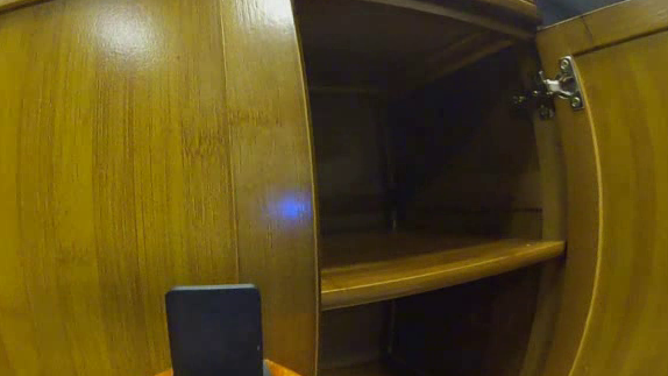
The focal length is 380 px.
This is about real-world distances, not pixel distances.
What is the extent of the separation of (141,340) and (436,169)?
0.464 meters

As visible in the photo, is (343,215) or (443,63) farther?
(343,215)

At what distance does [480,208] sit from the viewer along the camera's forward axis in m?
0.448

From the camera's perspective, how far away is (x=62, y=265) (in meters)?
0.140

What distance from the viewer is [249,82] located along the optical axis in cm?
15.9

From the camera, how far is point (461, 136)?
474mm

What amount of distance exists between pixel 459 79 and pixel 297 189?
0.390 meters

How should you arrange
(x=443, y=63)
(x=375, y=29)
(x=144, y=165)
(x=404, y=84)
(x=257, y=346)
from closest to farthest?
(x=257, y=346) < (x=144, y=165) < (x=375, y=29) < (x=443, y=63) < (x=404, y=84)

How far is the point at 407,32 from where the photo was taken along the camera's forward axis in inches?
13.03

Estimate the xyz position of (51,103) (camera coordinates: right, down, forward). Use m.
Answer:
(-0.136, -0.051, 0.141)

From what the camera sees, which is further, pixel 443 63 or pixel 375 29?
pixel 443 63

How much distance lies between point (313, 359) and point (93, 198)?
0.436 ft

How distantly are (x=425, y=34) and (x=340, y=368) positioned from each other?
1.949ft

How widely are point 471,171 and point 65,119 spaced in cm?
44.2

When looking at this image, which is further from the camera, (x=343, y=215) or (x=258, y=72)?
(x=343, y=215)

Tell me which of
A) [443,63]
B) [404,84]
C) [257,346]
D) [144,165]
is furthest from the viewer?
[404,84]

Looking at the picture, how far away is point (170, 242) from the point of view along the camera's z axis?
153 millimetres

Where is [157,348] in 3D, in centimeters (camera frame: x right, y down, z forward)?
(-8.0, 9.0, 15.0)

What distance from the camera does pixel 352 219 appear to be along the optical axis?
2.001 ft

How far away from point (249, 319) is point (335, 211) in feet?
1.592

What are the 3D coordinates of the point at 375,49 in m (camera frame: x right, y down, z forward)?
(0.055, -0.171, 0.388)

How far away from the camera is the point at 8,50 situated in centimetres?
13.3

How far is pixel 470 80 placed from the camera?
438mm
